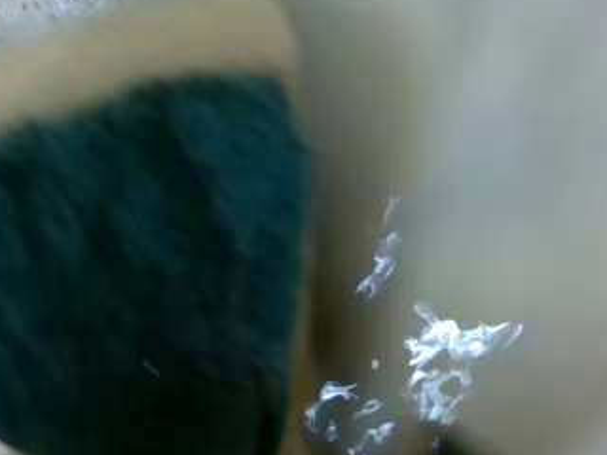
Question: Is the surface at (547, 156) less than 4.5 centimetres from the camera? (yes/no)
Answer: no

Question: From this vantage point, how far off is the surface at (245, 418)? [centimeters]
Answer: 9.3 centimetres

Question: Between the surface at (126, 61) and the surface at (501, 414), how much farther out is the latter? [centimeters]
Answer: 3.3 centimetres

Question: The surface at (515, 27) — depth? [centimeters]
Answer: 8.0 centimetres

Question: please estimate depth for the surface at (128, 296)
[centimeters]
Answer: 8.2 centimetres

